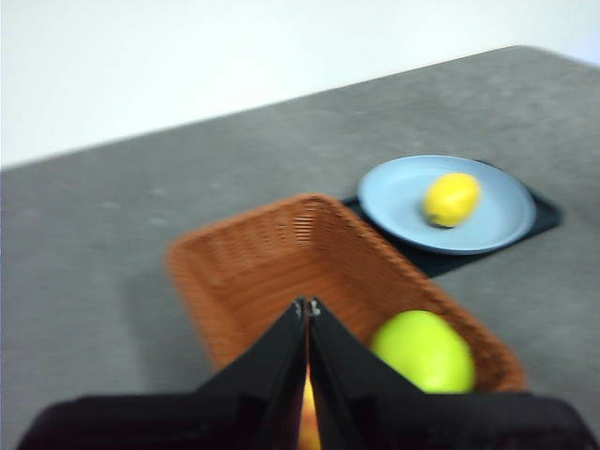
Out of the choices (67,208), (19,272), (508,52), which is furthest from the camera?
(508,52)

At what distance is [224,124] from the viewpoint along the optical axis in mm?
771

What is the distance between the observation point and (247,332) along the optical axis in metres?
0.404

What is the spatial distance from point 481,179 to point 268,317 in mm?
343

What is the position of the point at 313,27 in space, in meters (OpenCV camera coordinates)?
(0.012, -0.362, 0.782)

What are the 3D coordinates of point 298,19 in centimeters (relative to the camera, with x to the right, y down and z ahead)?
(-1.5, -36.7, 76.0)

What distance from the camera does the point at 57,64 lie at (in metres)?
0.635

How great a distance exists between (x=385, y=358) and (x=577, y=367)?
0.630ft

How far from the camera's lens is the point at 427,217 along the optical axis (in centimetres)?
52.7

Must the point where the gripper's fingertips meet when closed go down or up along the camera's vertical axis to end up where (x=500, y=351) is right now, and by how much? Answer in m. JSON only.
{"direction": "down", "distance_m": 0.066}

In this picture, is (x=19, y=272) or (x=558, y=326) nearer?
(x=558, y=326)

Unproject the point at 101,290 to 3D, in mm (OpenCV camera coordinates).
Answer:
(-223, 70, 466)

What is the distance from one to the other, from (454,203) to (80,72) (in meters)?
0.581

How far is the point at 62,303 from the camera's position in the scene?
45.3 centimetres

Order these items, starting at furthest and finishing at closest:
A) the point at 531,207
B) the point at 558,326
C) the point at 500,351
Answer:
the point at 531,207, the point at 558,326, the point at 500,351

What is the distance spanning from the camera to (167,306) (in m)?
0.444

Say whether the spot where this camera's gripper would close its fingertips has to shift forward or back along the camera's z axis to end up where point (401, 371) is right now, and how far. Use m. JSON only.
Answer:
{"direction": "forward", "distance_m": 0.161}

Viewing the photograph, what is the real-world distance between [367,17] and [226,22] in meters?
0.277

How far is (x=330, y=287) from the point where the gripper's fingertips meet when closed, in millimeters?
316

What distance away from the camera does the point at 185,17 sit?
0.678 metres

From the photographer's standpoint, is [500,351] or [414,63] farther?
[414,63]

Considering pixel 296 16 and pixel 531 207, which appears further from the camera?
pixel 296 16

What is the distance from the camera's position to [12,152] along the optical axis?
26.54 inches

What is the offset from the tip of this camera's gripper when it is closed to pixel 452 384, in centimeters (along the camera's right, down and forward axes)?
(9.6, 7.9, 15.0)

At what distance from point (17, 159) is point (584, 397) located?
2.643 feet

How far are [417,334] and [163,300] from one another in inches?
10.61

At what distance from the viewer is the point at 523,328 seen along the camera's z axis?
40.6cm
